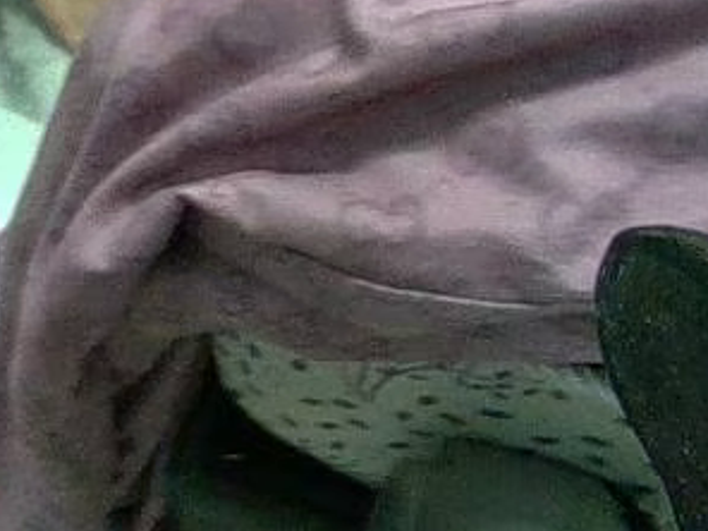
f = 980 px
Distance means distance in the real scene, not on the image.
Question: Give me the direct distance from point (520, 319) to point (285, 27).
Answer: 6.7 cm

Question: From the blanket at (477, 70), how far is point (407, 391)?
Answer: 13.3 cm

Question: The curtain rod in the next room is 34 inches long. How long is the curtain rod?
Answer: 34 inches

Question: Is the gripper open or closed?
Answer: Can't tell for sure from this view.

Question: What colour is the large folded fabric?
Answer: It is a dusty pinkish purple.

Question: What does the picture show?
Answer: A close-up of rumpled mauve fabric hanging over a pale, dark-speckled surface, with dark rounded shapes at the bottom and right edges.

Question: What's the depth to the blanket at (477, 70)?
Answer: 16.4 cm

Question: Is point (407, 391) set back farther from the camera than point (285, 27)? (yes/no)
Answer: yes

